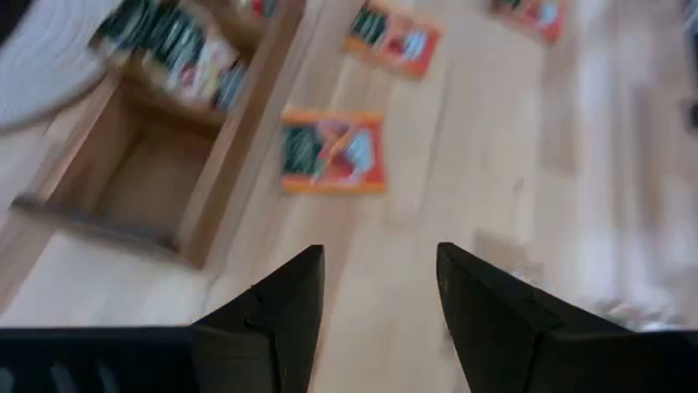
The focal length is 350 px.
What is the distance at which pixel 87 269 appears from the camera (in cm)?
20.4

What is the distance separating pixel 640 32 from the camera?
39.2cm

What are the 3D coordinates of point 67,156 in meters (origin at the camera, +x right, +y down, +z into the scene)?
(-0.143, -0.022, 0.176)

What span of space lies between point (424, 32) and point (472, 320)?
0.298m

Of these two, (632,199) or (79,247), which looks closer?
(79,247)

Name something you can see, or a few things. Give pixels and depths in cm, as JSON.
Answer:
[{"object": "red-orange sachet", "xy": [333, 153], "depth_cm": 25.7}]

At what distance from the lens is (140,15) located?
0.199m

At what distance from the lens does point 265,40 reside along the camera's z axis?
0.227m

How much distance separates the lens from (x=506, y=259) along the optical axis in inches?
10.26

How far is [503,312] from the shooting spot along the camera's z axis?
0.068 meters

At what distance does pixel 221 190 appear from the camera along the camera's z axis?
21.1 cm

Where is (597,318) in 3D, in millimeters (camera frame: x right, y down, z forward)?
(44, 21, 62)

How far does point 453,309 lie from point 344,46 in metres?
0.262

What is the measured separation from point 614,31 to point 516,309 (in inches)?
18.05

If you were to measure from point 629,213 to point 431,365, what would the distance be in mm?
223

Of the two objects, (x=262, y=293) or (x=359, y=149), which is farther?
(x=359, y=149)

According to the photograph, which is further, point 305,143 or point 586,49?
point 586,49

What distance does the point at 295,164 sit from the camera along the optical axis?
0.248 meters
